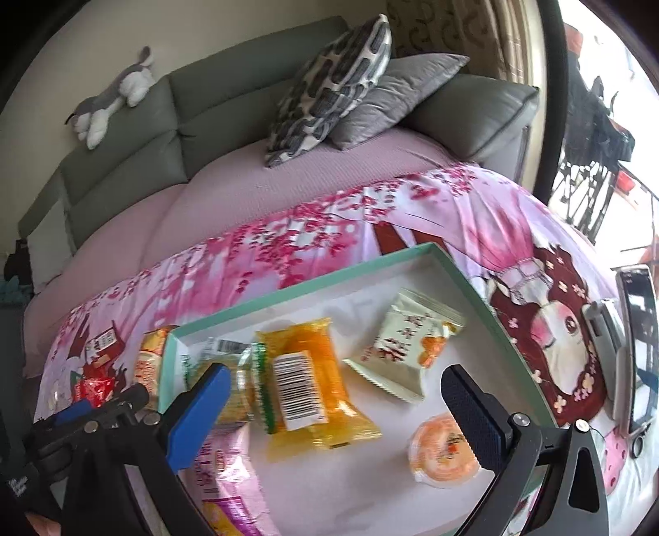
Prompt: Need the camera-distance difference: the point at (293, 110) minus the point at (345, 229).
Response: About 4.6 inches further away.

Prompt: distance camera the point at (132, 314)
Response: Looks like 12.1 inches.

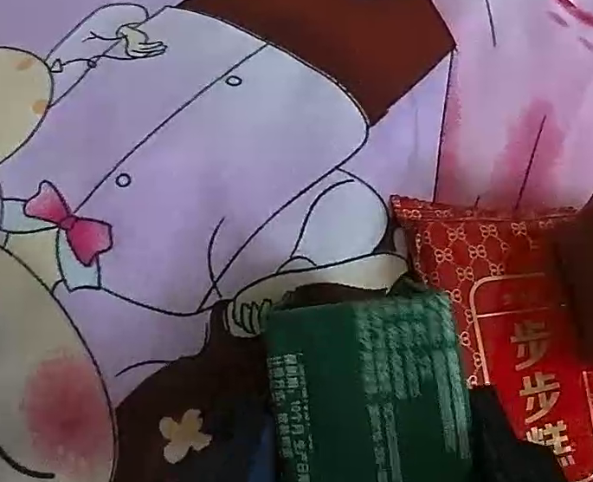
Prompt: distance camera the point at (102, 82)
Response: Looks like 5.8 inches.

